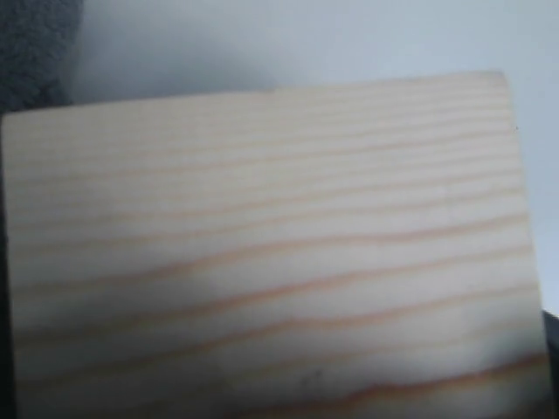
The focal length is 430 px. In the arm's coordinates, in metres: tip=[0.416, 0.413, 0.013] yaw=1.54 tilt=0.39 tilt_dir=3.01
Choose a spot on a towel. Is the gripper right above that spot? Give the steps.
Towel: pixel (35, 44)
Where the gripper would land: (284, 312)
Gap right in the image ≈ -0.066 m
Gap up in the image ≈ 0.071 m
Image right, in the arm's axes = (cos(yaw), sin(yaw)) = (cos(1.54), sin(1.54)) = (0.031, 1.000)
Image up, in the arm's axes = (-sin(yaw), cos(yaw)) = (-1.000, 0.031)
Move = gap right × image right + gap up × image up = -0.066 × (0.031, 1.000) + 0.071 × (-1.000, 0.031) = (-0.073, -0.064) m
Target = tip + move = (0.416, 0.413) + (-0.073, -0.064) = (0.343, 0.349) m
Length of the move = √((-0.073)² + (-0.064)²) = 0.097 m
Lined up (within 0.02 m)? 0.097 ≥ 0.02, so no
